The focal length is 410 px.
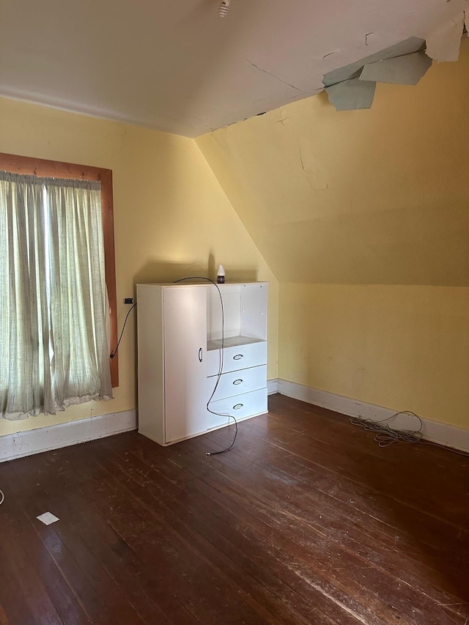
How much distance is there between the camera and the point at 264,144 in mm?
3076

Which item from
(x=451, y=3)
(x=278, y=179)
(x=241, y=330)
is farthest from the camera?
(x=241, y=330)

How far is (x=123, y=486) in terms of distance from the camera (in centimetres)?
252

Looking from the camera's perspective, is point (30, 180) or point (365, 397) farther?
point (365, 397)

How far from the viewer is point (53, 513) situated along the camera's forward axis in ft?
7.41

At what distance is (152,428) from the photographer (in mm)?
3195

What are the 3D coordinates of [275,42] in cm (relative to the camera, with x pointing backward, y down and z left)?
(-192, -126, -19)

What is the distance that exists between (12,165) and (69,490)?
6.85ft

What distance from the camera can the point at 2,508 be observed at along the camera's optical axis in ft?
7.53

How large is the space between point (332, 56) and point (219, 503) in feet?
8.07

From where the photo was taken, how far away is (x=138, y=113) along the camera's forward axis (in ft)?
9.63

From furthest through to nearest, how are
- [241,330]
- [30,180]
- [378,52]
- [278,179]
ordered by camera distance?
[241,330] → [278,179] → [30,180] → [378,52]

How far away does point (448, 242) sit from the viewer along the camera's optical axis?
2.76 m

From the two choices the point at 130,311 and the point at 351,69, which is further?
the point at 130,311

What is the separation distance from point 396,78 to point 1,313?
2685 mm

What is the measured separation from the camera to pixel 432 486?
2.56 meters

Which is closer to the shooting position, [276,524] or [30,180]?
[276,524]

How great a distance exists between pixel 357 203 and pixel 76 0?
2.05m

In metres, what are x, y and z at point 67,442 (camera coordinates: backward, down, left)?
(-3.06, 0.97, 1.25)

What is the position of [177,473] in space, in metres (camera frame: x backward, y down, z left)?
(-2.67, 1.05, 0.37)

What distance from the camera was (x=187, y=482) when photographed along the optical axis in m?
2.56

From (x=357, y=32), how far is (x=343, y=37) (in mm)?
71

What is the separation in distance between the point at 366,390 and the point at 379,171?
1.92m
